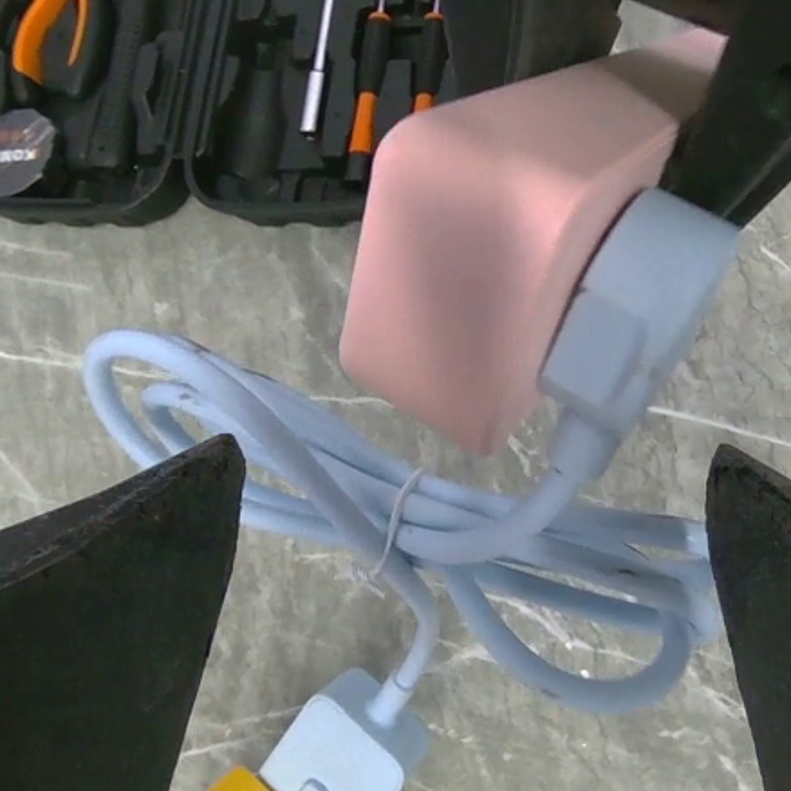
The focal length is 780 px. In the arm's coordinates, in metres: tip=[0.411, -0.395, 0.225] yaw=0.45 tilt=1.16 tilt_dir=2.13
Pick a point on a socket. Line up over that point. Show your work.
Socket: pixel (499, 269)
Going straight down, the gripper lands at: (473, 457)
Offset right in the image ≈ 0.020 m
Offset up in the image ≈ 0.014 m
Image right, in the arm's axes = (cos(yaw), sin(yaw)) = (cos(0.45), sin(0.45)) = (0.900, 0.435)
Image up, in the arm's axes = (-sin(yaw), cos(yaw)) = (-0.435, 0.900)
Move = offset right × image right + offset up × image up = 0.020 × (0.900, 0.435) + 0.014 × (-0.435, 0.900) = (0.012, 0.021) m
Goal = tip + move = (0.411, -0.395) + (0.012, 0.021) = (0.423, -0.374) m
Length of the move = √(0.012² + 0.021²) = 0.024 m
Already lined up (within 0.02 m)? 0.024 ≥ 0.02, so no
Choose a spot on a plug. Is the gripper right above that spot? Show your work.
Plug: pixel (636, 300)
Going straight down, the gripper lands at: (473, 457)
Offset right in the image ≈ 0.036 m
Offset up in the image ≈ 0.014 m
Image right, in the arm's axes = (cos(yaw), sin(yaw)) = (cos(0.45), sin(0.45)) = (0.900, 0.435)
Image up, in the arm's axes = (-sin(yaw), cos(yaw)) = (-0.435, 0.900)
Move = offset right × image right + offset up × image up = 0.036 × (0.900, 0.435) + 0.014 × (-0.435, 0.900) = (0.026, 0.028) m
Goal = tip + move = (0.411, -0.395) + (0.026, 0.028) = (0.437, -0.367) m
Length of the move = √(0.026² + 0.028²) = 0.038 m
Lined up (within 0.02 m)? 0.038 ≥ 0.02, so no
